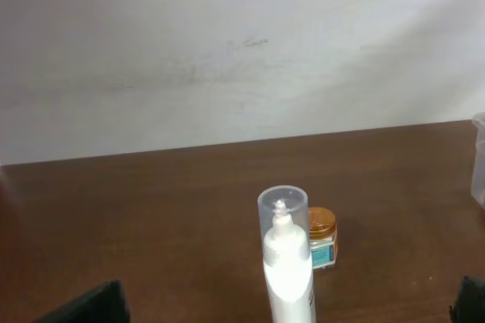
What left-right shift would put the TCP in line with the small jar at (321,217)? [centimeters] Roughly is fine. right by 3
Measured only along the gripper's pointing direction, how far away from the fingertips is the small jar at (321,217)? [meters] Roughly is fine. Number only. 0.20
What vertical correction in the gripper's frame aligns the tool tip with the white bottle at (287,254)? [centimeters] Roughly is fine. down by 5
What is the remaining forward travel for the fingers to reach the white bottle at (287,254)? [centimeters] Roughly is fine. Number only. 8
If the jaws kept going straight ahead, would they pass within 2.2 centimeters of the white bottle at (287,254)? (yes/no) No.
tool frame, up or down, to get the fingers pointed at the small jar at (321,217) down
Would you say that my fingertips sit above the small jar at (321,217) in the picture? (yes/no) No.
